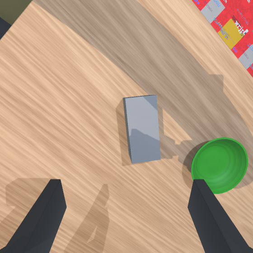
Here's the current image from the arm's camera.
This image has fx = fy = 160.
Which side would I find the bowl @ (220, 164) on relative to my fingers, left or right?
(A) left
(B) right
(B) right
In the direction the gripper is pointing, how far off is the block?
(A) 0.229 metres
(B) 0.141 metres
(B) 0.141 metres
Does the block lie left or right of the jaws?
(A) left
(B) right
(B) right
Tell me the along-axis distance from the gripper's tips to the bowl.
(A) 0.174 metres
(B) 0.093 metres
(A) 0.174 metres
